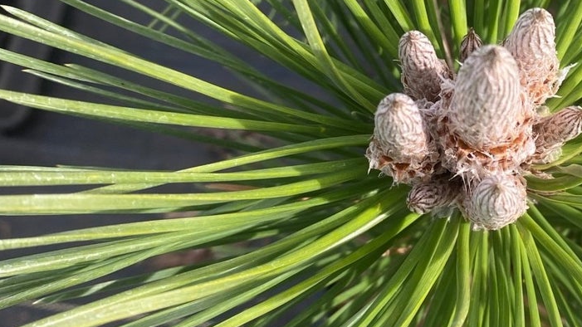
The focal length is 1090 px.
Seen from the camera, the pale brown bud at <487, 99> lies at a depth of 20.7 cm.
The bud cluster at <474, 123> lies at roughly 21.4 cm from the camera.
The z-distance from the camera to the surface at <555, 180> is 24.3 cm.
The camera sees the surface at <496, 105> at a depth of 20.8 cm.
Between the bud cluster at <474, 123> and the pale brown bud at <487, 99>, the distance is 0.9 cm.
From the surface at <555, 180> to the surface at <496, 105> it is 4.1 cm.
